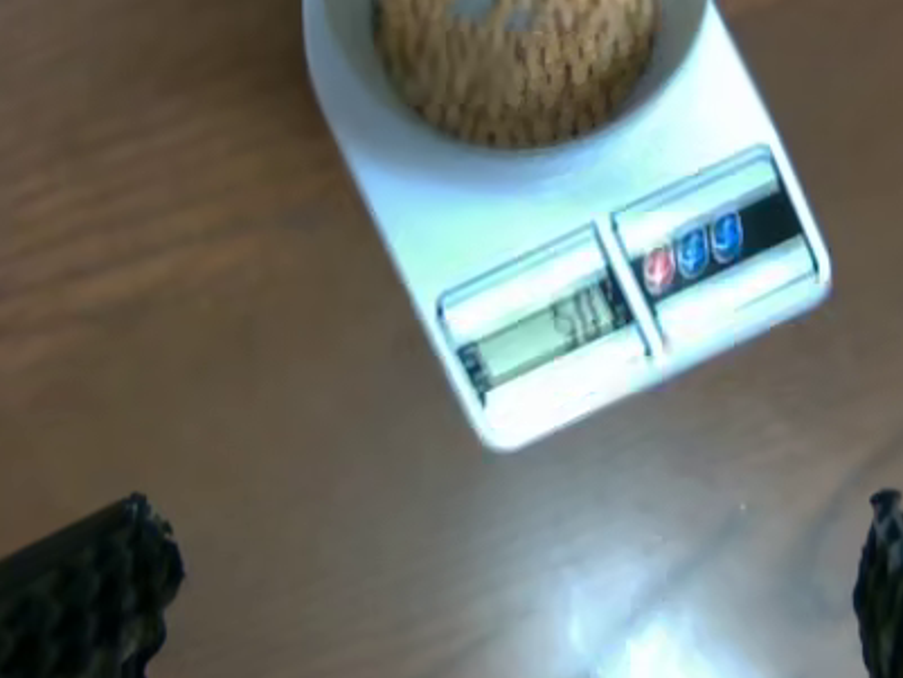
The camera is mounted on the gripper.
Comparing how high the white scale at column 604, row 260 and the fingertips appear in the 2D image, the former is higher.
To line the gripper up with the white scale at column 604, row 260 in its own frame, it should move 31 mm to the right and 38 mm down.
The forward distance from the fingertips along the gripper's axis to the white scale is 183 mm.
